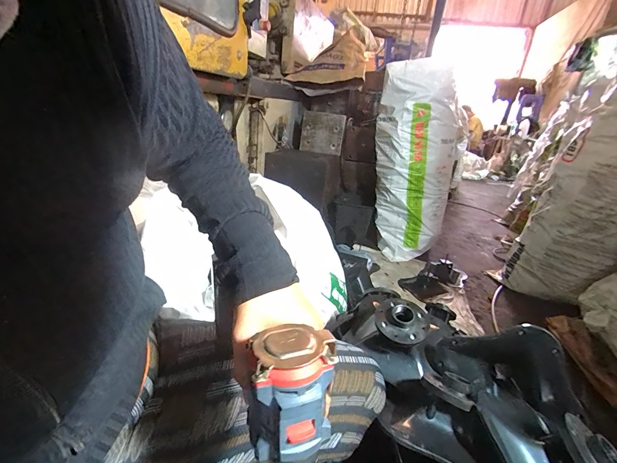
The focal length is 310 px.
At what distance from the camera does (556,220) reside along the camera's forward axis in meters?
1.29

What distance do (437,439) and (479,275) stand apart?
136.0 centimetres

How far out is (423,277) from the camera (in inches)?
54.34

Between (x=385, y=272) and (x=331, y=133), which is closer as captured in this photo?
(x=385, y=272)

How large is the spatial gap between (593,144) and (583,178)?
0.14m

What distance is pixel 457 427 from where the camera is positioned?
1.427ft

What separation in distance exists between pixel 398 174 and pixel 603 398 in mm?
1065

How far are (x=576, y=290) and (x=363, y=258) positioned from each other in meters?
0.86

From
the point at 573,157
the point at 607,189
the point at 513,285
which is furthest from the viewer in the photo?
the point at 513,285

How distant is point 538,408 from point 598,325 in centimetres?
84.3

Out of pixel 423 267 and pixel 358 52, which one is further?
pixel 358 52

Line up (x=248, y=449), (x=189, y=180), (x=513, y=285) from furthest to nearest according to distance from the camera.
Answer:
(x=513, y=285) > (x=248, y=449) > (x=189, y=180)

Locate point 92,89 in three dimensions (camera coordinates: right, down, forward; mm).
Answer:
(-138, -91, 198)

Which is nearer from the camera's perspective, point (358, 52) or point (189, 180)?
point (189, 180)

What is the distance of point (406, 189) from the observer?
1.53m

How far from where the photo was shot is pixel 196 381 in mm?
378

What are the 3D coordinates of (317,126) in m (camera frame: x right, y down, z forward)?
(0.052, -0.619, 1.821)

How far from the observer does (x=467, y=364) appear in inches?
22.57

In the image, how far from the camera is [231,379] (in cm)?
38.6

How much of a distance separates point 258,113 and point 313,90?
19.91 inches

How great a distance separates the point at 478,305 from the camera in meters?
1.31

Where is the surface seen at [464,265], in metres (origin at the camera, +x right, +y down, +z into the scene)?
(0.897, 0.195, 1.784)

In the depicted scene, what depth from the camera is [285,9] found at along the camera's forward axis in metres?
2.00
